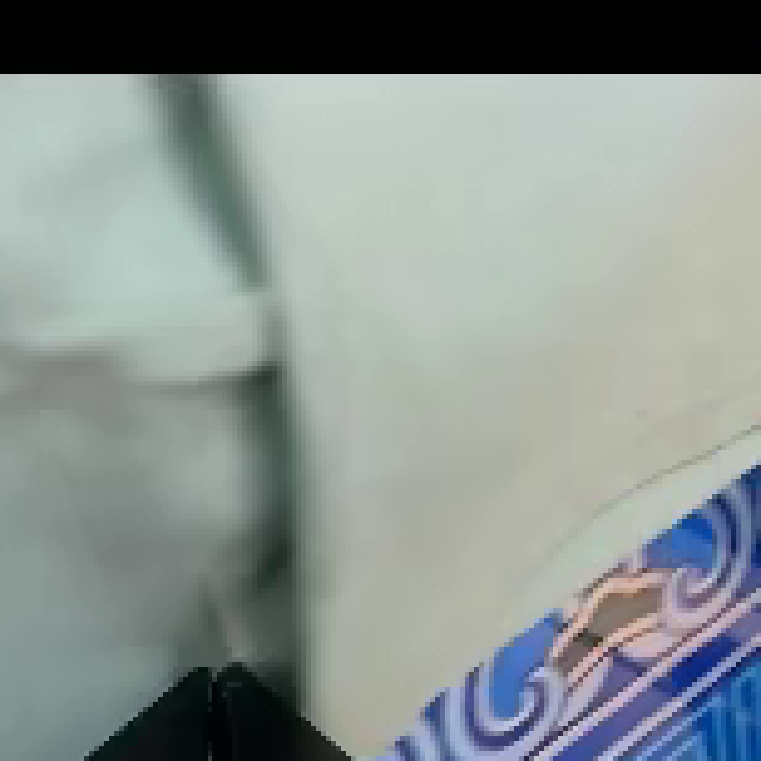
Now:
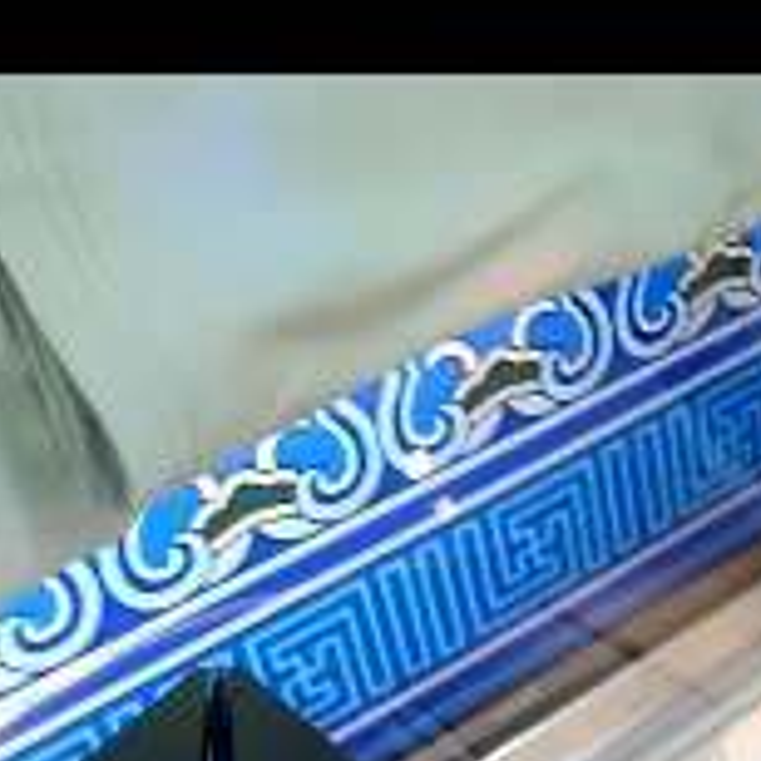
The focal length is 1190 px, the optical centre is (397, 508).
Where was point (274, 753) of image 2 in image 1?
on the gripper
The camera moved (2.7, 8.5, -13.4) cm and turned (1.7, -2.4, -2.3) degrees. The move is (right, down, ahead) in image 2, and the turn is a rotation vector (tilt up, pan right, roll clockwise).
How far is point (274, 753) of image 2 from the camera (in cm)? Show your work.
In image 1: it moves with the camera, so can't triangulate
Depth ≈ 13.1 cm
